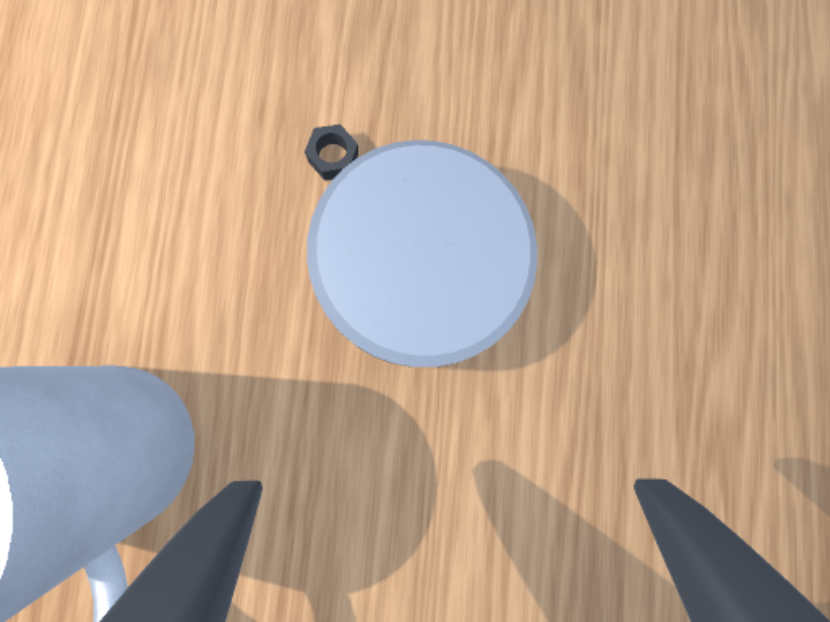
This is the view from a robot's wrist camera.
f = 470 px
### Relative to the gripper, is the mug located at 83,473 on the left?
yes

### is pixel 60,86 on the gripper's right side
no

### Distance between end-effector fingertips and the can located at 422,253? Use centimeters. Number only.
8.1

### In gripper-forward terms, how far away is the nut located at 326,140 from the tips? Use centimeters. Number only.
12.9

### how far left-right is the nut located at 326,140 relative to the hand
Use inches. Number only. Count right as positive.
-1.8

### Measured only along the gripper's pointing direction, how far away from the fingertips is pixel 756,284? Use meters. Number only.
0.109

